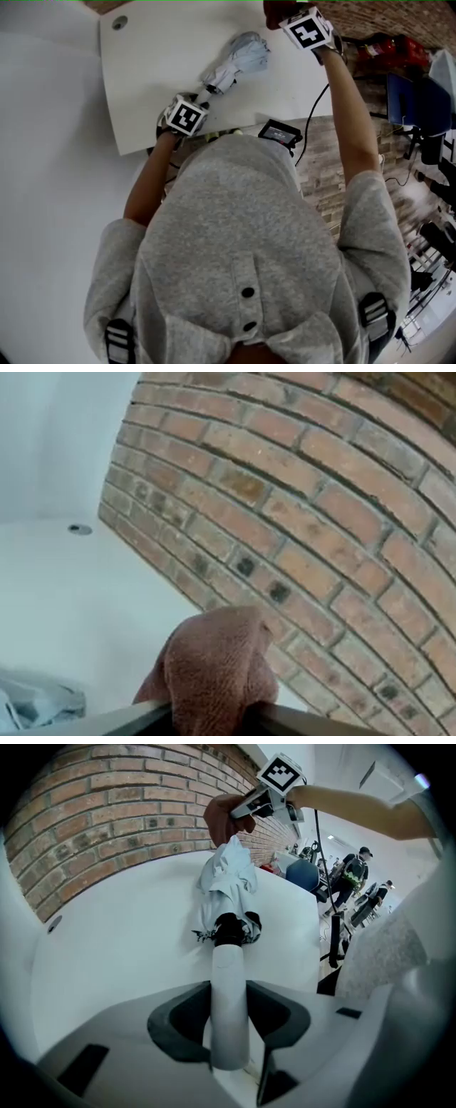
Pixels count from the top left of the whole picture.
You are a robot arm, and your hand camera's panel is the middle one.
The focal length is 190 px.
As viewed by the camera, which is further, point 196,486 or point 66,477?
point 66,477

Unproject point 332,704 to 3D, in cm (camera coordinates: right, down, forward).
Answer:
(23.1, 29.5, 31.3)

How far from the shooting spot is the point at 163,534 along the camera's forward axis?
0.463m

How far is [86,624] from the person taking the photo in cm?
25.6

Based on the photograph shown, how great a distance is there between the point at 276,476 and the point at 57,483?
565 millimetres

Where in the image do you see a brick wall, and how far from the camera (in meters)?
[368, 512], 0.288 meters

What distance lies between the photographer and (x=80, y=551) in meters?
0.404

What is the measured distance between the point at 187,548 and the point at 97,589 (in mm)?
209

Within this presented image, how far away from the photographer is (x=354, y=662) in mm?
299

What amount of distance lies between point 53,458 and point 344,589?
0.727m

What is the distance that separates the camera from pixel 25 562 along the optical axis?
28.8 cm

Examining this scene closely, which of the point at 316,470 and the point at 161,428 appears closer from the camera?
the point at 316,470

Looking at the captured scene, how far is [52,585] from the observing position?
0.283m

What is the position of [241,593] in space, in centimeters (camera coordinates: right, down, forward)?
(2.8, 7.9, 38.9)

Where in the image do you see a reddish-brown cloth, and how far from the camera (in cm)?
(213, 707), 6.9 cm

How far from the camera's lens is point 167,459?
439mm

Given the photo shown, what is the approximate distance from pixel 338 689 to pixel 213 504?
0.448m

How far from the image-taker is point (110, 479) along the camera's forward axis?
1.771ft

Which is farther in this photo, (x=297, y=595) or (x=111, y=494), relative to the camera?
(x=111, y=494)
